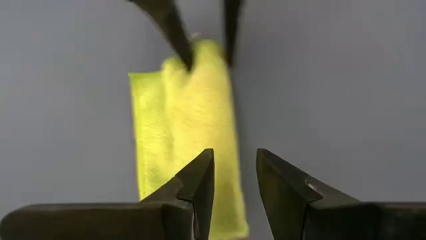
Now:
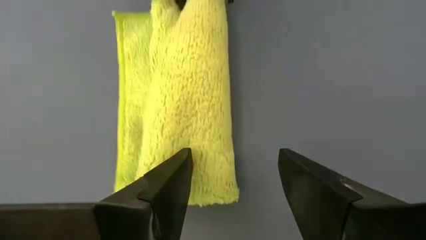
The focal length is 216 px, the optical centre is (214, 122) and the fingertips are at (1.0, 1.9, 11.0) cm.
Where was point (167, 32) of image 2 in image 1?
[178, 90]
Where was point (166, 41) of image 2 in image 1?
[178, 97]
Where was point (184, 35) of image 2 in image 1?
[195, 93]
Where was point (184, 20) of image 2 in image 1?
[193, 81]
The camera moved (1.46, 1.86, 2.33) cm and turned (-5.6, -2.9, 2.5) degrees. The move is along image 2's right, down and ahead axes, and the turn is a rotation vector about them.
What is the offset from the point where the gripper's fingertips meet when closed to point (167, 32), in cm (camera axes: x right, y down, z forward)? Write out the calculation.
Match in image 1: (178, 90)
Lens distortion: small
With the camera's turn undone = (178, 90) rotated by (5.6, 2.9, -2.5) degrees = (187, 70)
Parallax in y = 70 − 32 = 38 px
Pixels from centre = 70 − 122 = -52 px
Depth = (focal length × move down − pixels from centre × move ahead) / parallax = (216 × 1.86 − (-52) × 2.33) / 38 = (401.76 − (-121.16)) / 38 = 522.92 / 38 = 13.8 cm
Right of the camera = (x − centre x) × depth / focal length = (167 − 214) × 13.8 / 216 = -3.0 cm
Down from the camera = (y − centre y) × depth / focal length = (32 − 122) × 13.8 / 216 = -5.8 cm
Offset = (right, down, depth) − fingertips = (-3.0, -5.8, 13.8) − (1.0, 1.9, 11.0) = (-4.0, -7.7, 2.8) cm
If I closed now, would that point be between the fingertips? no
